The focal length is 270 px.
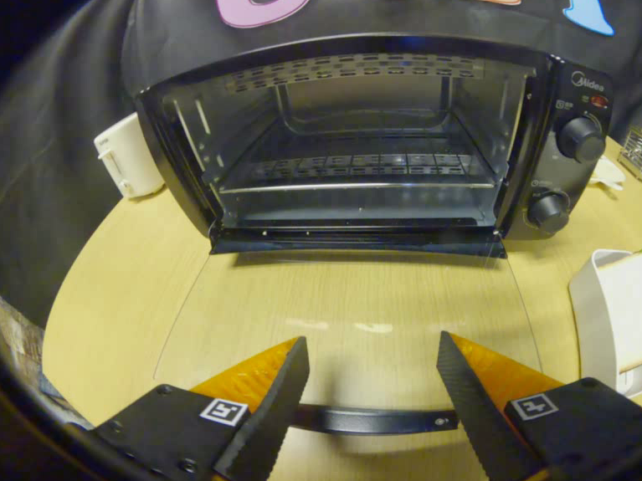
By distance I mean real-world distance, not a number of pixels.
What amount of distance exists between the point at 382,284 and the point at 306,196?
0.105 meters

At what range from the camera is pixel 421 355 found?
17.0 cm

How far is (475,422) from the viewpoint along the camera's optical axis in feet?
0.227

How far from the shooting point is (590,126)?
3.59 inches

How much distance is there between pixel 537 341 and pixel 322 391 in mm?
169

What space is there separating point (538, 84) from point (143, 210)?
514 millimetres

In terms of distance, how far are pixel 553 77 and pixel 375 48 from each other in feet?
0.349

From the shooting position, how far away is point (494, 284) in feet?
0.631

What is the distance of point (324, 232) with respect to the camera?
0.748 feet

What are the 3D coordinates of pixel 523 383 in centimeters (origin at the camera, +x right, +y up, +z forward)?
(7.5, -6.8, 7.2)

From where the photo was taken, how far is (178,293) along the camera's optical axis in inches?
10.01

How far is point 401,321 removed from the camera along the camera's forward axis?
19.2 cm

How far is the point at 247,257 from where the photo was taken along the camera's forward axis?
0.268 m

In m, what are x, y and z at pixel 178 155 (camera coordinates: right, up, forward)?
(-0.117, 0.075, 0.188)

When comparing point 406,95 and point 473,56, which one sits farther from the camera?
point 406,95

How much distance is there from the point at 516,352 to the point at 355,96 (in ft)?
1.305

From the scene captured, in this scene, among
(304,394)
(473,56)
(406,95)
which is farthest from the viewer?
(406,95)

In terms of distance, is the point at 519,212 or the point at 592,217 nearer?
the point at 519,212

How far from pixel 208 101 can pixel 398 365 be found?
0.283 meters

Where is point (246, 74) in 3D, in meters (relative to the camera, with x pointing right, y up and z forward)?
(-0.053, 0.115, 0.136)

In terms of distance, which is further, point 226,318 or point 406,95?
point 406,95

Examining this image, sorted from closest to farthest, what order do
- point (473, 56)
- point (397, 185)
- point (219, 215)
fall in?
point (473, 56)
point (397, 185)
point (219, 215)

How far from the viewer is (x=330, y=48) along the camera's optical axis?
4.41 inches
